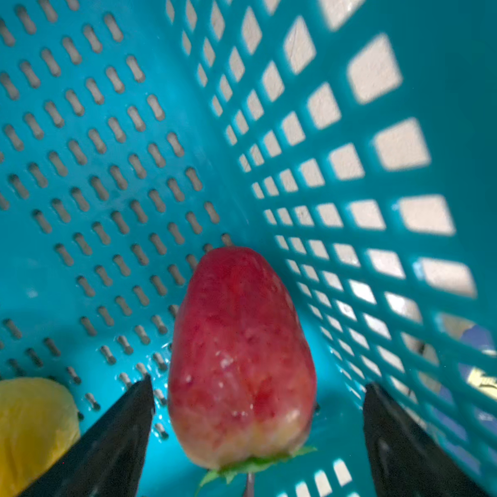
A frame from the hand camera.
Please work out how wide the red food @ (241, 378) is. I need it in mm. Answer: Around 46 millimeters.
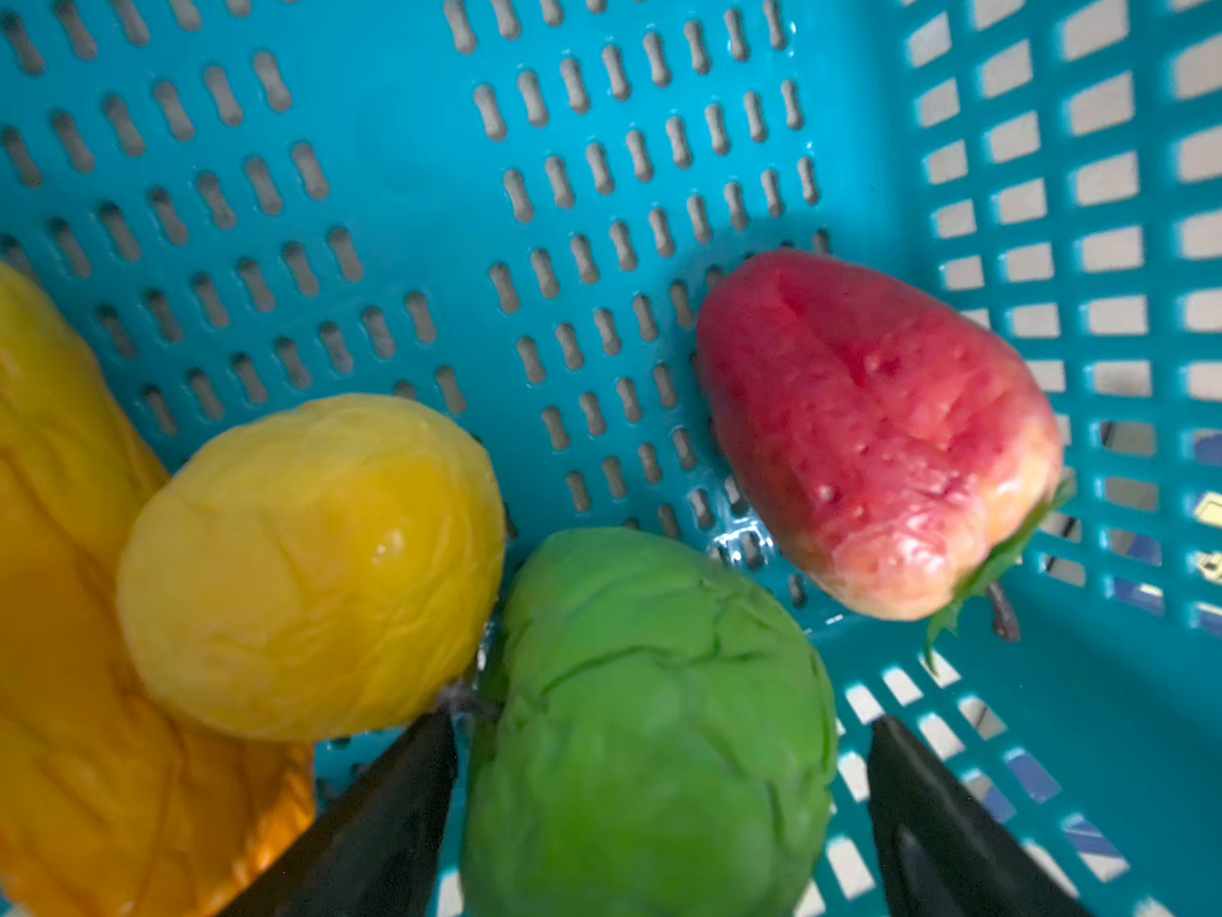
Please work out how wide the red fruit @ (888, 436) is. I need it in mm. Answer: Around 70 millimeters.
